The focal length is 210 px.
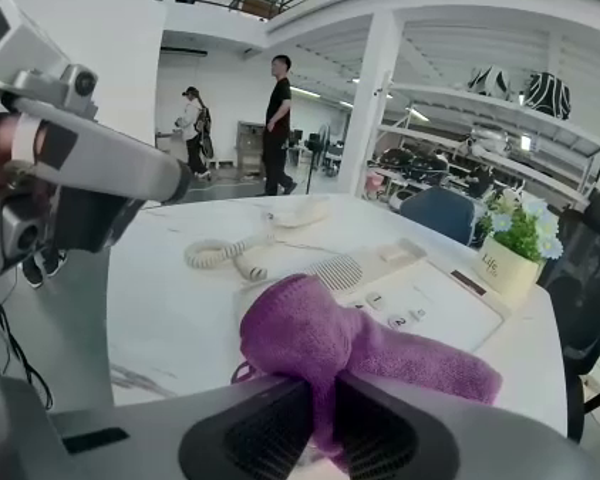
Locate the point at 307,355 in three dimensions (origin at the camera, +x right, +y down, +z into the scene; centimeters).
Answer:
(0.3, 5.4, 9.2)

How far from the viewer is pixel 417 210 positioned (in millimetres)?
1117

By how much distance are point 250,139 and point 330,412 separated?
5.426 metres

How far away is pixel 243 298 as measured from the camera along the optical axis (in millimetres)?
210

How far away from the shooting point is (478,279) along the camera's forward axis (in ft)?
1.057

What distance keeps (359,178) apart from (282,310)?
231.6 centimetres

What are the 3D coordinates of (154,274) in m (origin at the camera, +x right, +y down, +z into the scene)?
(-0.177, 0.038, 0.236)

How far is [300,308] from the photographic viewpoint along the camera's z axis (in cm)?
10.6

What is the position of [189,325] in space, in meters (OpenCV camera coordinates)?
(-0.102, 0.076, 0.178)

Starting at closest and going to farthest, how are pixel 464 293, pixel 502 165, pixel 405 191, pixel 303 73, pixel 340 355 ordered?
pixel 340 355 → pixel 464 293 → pixel 502 165 → pixel 405 191 → pixel 303 73

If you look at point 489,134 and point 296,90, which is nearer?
point 489,134

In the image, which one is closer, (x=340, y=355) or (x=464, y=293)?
(x=340, y=355)

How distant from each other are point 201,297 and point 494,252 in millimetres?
473

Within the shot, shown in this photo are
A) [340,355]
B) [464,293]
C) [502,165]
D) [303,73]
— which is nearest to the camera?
[340,355]

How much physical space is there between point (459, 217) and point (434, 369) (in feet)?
3.762

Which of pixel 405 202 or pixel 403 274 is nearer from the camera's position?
pixel 403 274

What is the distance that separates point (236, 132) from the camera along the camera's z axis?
15.134 ft

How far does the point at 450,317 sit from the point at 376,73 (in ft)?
7.793

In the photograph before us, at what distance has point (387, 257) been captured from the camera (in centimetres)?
22.1

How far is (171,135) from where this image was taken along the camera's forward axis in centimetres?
378.0

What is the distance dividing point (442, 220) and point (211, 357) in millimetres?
1204

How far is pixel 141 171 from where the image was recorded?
96 millimetres

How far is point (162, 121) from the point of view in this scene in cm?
363.9
